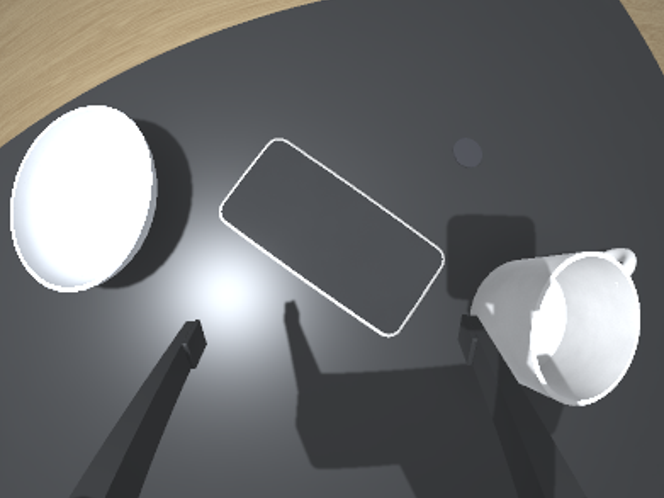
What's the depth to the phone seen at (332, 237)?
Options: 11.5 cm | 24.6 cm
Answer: 24.6 cm
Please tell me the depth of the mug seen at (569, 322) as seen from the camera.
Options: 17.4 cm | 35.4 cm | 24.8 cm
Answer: 24.8 cm
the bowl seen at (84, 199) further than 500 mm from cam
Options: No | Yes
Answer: No
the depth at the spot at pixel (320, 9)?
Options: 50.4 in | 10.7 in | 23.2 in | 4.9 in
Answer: 10.7 in
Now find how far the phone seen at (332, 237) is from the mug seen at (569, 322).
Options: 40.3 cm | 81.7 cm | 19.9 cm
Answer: 19.9 cm
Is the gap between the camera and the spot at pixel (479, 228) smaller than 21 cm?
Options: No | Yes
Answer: No
